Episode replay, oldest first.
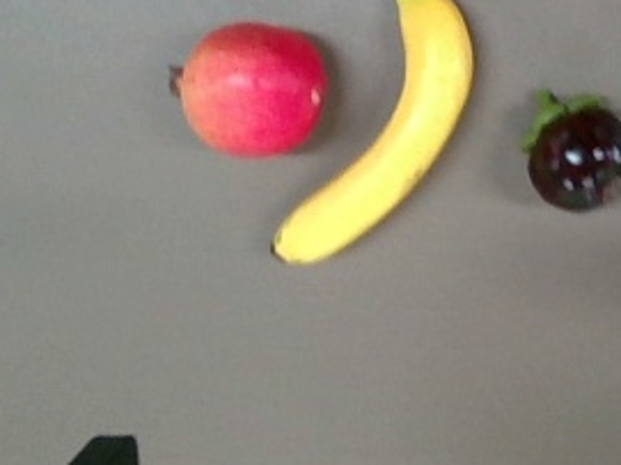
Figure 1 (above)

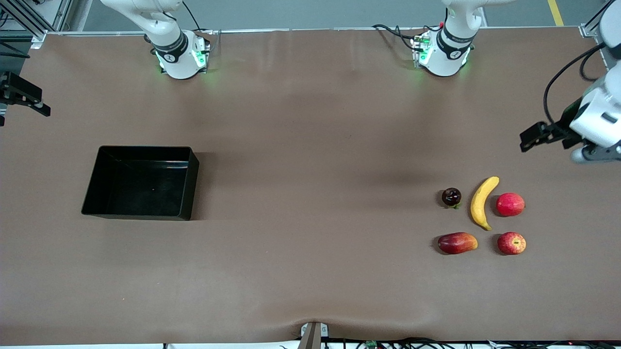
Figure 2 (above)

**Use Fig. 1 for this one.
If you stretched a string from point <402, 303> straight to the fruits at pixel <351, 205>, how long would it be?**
Somewhere around 8.4 cm.

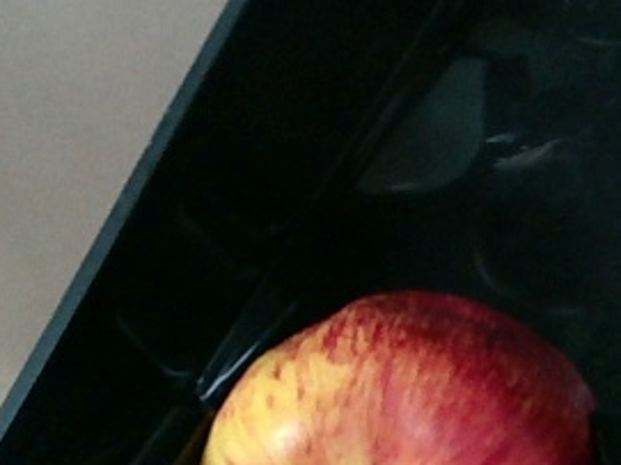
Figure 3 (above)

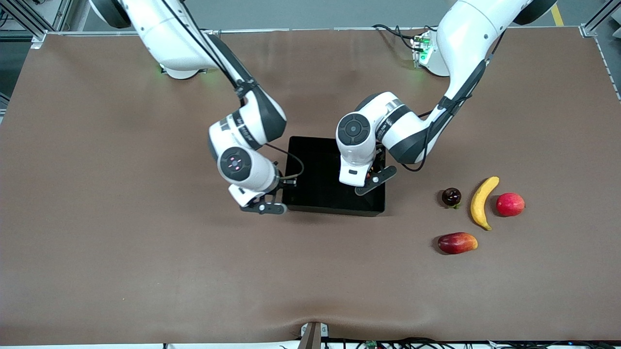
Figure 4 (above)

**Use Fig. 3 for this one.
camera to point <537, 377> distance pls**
It's about 14.7 cm away.

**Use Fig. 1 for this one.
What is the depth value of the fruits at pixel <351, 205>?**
I'd estimate 51.6 cm.

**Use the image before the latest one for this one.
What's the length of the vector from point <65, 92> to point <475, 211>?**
That's roughly 13.8 cm.

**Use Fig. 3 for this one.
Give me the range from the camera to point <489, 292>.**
25.3 cm or so.

